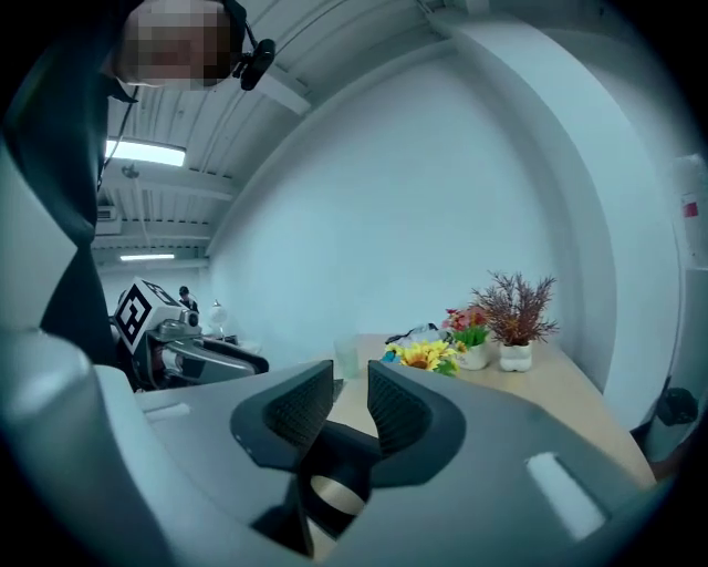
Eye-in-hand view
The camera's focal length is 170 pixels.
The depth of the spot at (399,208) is 86.8 cm.
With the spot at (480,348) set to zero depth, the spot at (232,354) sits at -24.0 cm.
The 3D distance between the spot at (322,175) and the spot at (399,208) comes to 69.3 cm.
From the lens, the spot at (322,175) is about 113.3 cm away.
